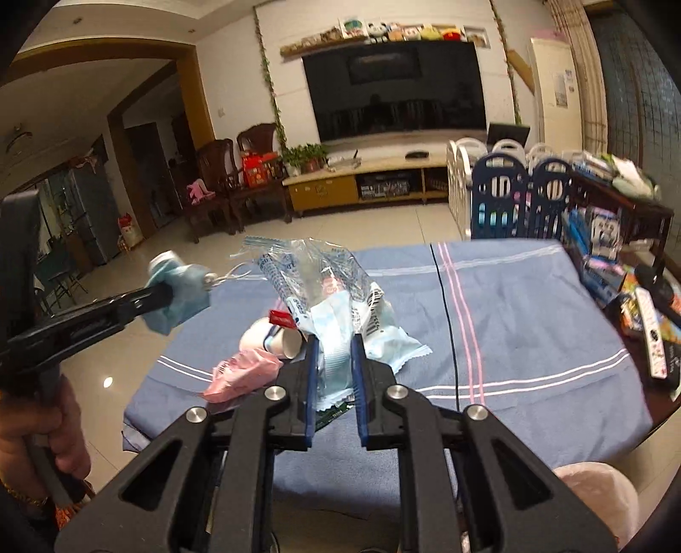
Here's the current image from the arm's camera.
camera range to point (256, 112) (cm): 235.6
point (221, 199) or point (308, 422) farther away: point (221, 199)
farther from viewpoint point (255, 297) vs point (266, 368): point (255, 297)
foreground pick, point (188, 142) vs point (534, 429): point (534, 429)
